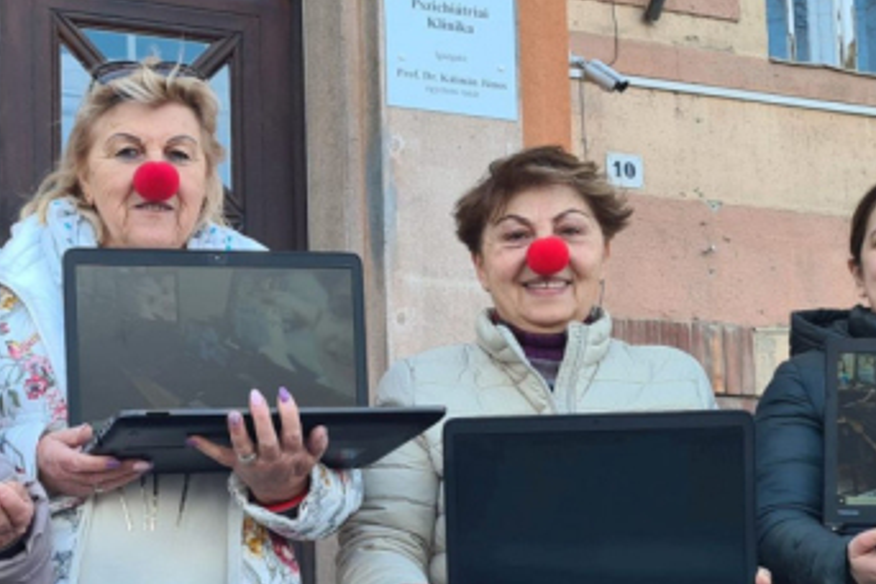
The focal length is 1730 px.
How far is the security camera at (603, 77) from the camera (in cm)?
711.3
